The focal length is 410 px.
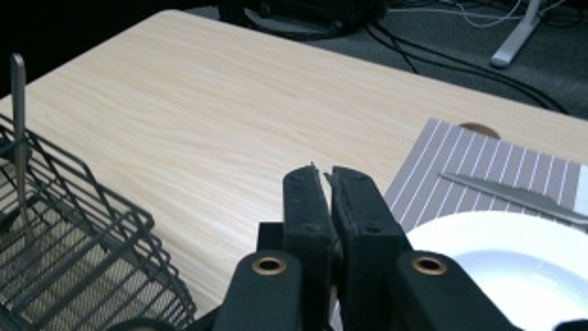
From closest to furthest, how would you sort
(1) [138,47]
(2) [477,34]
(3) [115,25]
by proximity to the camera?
1. (1) [138,47]
2. (3) [115,25]
3. (2) [477,34]

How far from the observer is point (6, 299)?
321mm

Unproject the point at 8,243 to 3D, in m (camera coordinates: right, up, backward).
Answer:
(-0.257, -0.071, -0.361)

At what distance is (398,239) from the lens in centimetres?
7.6

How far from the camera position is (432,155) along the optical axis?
418 mm

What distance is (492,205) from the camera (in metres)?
0.366

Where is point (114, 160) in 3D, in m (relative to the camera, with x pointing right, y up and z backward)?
(-0.195, 0.005, -0.440)

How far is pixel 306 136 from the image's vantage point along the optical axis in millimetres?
450

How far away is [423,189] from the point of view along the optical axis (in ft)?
1.268

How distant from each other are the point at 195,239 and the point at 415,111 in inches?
11.08

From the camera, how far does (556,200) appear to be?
369 millimetres

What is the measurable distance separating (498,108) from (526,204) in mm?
149

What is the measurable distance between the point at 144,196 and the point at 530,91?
151.9 centimetres

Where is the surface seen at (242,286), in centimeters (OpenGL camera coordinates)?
(-0.8, -1.9, -6.4)

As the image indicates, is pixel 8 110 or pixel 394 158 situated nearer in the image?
pixel 394 158

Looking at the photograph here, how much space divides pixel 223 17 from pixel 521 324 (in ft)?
5.441

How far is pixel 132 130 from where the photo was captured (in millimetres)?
474

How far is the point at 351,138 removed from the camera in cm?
44.3

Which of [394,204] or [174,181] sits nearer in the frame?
[394,204]

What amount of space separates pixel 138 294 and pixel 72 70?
0.400m

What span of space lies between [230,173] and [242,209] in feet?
0.163

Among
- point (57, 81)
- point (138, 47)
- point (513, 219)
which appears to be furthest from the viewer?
point (138, 47)
